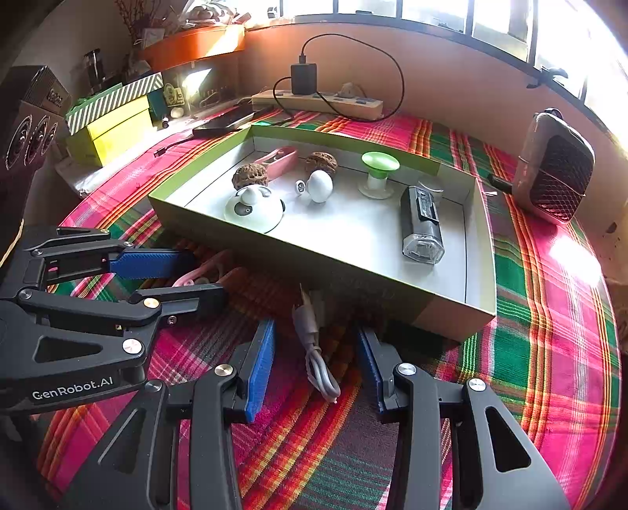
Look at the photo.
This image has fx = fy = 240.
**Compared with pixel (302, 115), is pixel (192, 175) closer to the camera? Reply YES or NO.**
YES.

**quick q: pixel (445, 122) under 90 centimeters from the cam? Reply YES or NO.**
YES.

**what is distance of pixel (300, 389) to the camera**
The camera is 10.8 centimeters from pixel (300, 389).

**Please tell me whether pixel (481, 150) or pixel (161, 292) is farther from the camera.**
Pixel (481, 150) sits farther back.

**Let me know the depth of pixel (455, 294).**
That's 13.9 centimeters.

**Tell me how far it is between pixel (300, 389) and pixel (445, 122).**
It's about 52.6 centimeters.

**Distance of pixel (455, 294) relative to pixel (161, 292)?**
I'd say 17.0 centimeters.

